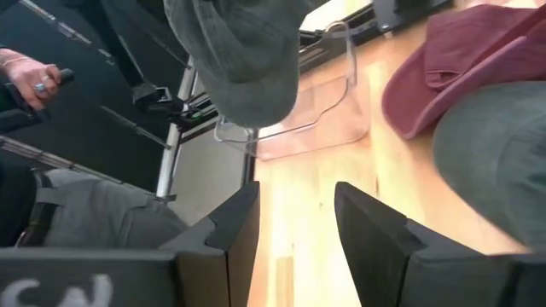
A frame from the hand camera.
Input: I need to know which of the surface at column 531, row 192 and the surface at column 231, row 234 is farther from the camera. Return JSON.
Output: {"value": "surface at column 531, row 192"}
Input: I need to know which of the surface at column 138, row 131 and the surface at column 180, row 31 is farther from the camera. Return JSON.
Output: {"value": "surface at column 138, row 131"}
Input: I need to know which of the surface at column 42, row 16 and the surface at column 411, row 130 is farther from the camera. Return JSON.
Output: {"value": "surface at column 42, row 16"}
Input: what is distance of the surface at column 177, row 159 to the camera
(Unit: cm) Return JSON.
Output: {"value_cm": 266.1}
